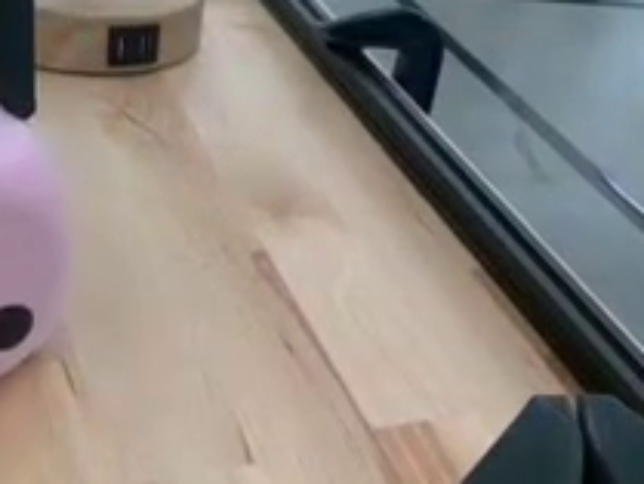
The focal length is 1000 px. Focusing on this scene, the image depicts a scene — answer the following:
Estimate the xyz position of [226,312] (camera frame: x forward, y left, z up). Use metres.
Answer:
(0.399, 0.035, -0.028)

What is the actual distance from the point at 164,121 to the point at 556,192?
2018mm

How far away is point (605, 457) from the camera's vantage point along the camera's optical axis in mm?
85

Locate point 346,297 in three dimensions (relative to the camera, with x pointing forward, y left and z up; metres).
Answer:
(0.420, -0.012, -0.023)

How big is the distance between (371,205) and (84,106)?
15.1 cm

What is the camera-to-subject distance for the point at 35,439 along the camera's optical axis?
329 millimetres

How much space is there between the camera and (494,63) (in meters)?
3.049

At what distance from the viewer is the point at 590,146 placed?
8.787 feet

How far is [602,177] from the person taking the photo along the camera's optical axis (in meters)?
2.528

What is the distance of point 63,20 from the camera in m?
0.532

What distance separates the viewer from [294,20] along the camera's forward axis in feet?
2.122

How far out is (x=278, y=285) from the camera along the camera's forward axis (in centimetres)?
41.8

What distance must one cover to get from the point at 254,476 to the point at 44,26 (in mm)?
297

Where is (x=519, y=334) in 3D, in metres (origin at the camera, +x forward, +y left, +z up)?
(0.417, -0.084, -0.039)

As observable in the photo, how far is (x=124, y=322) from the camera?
15.14 inches

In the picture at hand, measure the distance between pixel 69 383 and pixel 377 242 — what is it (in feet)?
0.522

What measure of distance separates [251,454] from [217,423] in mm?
17
